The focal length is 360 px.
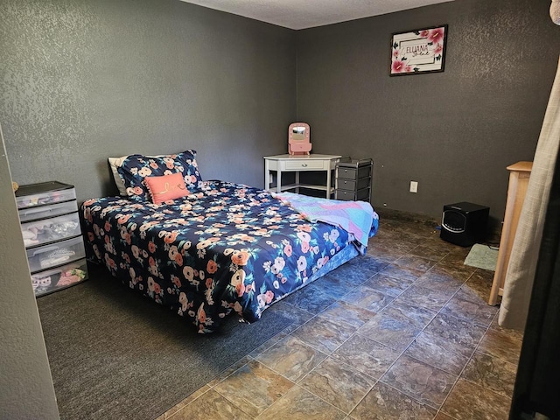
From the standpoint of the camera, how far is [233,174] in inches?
171

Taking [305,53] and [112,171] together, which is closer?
[112,171]

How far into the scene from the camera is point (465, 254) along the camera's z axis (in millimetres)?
3281

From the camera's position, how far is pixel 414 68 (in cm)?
393

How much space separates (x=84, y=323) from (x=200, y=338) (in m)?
0.77

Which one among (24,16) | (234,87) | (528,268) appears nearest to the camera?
(528,268)

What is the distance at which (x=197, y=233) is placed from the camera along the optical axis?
2.21 m

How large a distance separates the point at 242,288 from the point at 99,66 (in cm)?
243

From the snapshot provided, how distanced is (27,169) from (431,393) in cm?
306

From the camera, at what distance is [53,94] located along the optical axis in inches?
110

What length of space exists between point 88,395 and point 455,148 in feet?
12.5

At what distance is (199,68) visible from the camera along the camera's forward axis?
3771mm

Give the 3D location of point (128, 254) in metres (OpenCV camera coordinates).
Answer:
(-1.07, 0.31, 2.52)

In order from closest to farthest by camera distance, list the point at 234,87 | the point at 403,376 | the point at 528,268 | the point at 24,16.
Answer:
the point at 528,268
the point at 403,376
the point at 24,16
the point at 234,87

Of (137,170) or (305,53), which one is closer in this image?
(137,170)

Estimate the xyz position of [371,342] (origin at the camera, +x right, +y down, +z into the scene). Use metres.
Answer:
(0.51, 0.75, 2.01)

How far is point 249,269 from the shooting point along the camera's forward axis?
1.86 meters

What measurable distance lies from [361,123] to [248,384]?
140 inches

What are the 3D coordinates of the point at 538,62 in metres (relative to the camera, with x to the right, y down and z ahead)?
(2.34, -1.33, 3.23)

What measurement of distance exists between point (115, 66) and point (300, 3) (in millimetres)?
1926

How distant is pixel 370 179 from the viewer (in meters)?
4.51

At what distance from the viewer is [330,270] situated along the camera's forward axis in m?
2.76

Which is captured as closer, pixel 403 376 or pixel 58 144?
pixel 403 376
